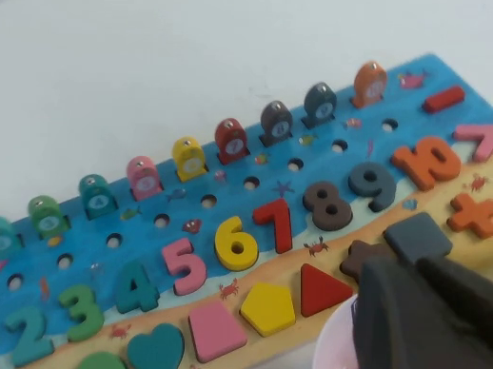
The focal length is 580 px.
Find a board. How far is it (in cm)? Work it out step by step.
Position in the image: (72, 300)
Edges: (176, 143), (263, 359)
Apparent size = √((263 - 176)² + (359 - 143)²) = 233 px
Physical size ≈ 17.2 cm
Distance from the camera = focal length × physical size / apparent size = 580 × 17.2 / 233 = 42.8 cm
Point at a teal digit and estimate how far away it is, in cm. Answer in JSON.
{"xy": [32, 347], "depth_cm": 38.1}
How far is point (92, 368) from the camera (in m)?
0.37
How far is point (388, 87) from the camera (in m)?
0.51
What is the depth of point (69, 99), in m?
0.55
